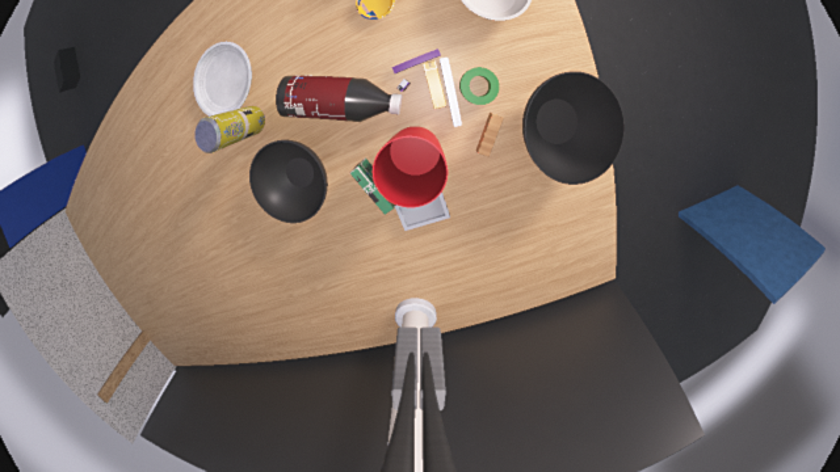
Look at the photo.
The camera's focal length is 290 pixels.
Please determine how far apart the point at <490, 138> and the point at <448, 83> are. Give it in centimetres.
Around 10 cm.

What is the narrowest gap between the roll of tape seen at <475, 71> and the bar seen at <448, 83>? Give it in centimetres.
Around 1 cm.

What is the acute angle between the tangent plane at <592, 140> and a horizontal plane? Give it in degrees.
Around 53 degrees.

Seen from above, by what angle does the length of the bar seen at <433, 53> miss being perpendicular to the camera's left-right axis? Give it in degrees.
Around 64 degrees.

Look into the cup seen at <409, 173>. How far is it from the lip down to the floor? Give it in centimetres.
Around 12 cm.

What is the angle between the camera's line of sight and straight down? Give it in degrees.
Around 30 degrees.

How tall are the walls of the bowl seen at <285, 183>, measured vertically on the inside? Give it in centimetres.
Around 6 cm.

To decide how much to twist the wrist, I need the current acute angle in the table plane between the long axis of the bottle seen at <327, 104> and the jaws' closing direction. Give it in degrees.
Around 8 degrees.

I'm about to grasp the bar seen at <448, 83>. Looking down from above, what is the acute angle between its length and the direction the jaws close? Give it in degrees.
Around 77 degrees.

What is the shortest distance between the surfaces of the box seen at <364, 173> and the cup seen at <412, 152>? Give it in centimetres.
Around 3 cm.

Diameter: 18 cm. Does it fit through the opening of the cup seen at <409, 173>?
No.

